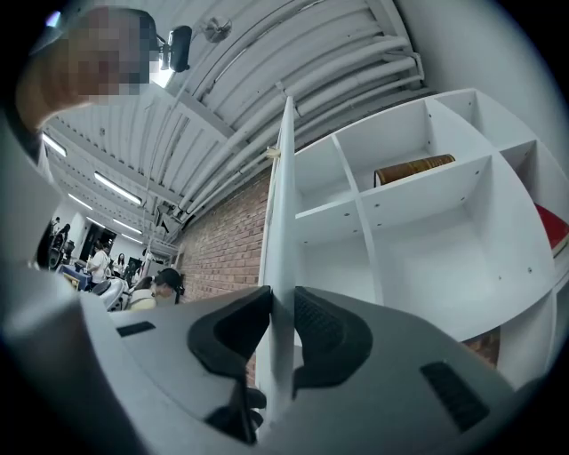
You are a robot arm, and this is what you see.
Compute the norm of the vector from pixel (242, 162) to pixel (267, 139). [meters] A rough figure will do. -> 0.37 meters
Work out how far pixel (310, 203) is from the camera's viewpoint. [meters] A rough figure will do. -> 0.67 meters
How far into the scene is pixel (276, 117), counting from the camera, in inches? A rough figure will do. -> 43 inches
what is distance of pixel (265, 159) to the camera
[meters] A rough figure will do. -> 1.29 meters
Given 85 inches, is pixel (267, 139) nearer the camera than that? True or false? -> true
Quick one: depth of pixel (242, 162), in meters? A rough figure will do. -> 1.26 meters
